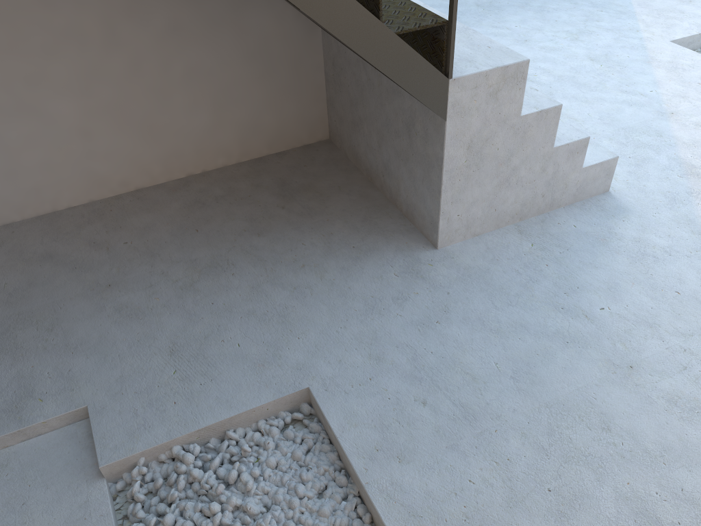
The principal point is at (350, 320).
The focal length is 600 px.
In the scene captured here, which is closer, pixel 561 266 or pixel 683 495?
pixel 683 495

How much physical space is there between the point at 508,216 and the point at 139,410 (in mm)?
1712

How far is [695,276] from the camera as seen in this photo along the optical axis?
7.83 feet

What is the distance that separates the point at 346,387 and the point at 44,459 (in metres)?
1.02

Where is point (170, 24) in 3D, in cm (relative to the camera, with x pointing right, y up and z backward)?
(-79, 129, -264)

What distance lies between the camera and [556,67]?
3.90 m

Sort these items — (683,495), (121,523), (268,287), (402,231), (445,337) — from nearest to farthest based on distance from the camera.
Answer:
(683,495)
(121,523)
(445,337)
(268,287)
(402,231)

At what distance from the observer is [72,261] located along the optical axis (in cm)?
264

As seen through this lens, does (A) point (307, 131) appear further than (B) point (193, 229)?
Yes

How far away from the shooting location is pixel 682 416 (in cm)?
191

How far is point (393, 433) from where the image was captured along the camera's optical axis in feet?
6.29

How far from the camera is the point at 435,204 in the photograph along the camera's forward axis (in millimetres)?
2462

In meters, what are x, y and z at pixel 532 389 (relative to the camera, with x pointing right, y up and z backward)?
(0.61, -0.23, -2.02)

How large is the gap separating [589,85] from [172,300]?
2839 millimetres

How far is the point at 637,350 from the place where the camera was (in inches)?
83.5

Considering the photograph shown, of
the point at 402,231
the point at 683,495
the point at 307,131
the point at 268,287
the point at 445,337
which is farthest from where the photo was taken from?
the point at 307,131

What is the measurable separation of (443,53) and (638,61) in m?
2.54

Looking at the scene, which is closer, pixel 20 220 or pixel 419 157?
pixel 419 157

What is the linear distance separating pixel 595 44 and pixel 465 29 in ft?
7.31

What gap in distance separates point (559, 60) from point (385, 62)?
2555 millimetres

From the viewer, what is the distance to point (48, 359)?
222 centimetres

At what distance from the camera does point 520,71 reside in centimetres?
219

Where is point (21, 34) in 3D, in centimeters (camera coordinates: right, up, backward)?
(-132, 115, -243)
